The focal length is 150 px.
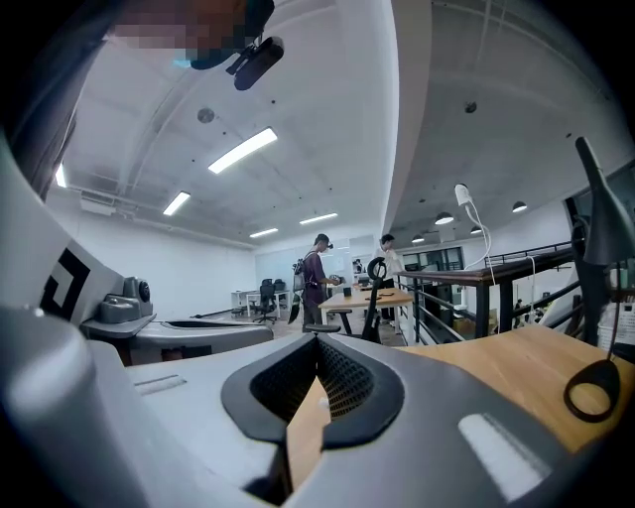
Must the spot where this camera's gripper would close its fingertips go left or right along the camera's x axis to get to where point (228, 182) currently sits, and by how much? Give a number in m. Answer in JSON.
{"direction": "left", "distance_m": 2.239}

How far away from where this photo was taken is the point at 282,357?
0.234ft

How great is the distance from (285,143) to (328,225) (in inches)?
131.01

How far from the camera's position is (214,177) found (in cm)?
290.6

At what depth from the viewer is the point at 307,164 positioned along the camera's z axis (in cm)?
307.2

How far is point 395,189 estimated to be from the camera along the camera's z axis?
71.95 inches

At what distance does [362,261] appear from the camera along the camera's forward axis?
4.918 metres

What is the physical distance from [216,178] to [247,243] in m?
3.170

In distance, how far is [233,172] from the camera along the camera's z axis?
9.574 ft

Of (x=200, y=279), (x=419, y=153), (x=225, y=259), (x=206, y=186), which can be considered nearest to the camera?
(x=419, y=153)

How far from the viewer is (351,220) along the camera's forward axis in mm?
5216

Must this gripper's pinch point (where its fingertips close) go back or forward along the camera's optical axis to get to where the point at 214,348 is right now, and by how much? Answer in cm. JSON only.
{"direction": "back", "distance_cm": 2.8}

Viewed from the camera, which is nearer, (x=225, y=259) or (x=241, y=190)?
(x=241, y=190)

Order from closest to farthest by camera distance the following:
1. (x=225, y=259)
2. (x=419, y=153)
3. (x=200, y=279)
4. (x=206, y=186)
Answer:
1. (x=419, y=153)
2. (x=206, y=186)
3. (x=200, y=279)
4. (x=225, y=259)

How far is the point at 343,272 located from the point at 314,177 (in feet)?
10.153

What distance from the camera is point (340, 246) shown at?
204.30 inches

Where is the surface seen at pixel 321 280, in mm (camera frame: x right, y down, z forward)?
(51, 304, 2029)

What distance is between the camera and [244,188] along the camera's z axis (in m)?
3.585

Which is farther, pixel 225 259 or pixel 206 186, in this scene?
pixel 225 259

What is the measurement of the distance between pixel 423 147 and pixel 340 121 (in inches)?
70.06

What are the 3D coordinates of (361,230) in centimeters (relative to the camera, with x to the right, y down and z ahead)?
(151.4, -95.6, 506.3)

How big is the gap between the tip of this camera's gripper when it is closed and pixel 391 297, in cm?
167.8

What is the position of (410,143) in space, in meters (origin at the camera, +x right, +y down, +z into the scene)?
(0.824, -1.029, 1.023)

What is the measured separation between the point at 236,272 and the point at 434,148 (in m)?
7.170

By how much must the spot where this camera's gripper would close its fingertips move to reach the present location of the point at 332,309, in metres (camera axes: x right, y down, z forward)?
(0.164, 0.492, 1.446)

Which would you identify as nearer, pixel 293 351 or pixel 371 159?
pixel 293 351

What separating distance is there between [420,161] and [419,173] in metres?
0.450
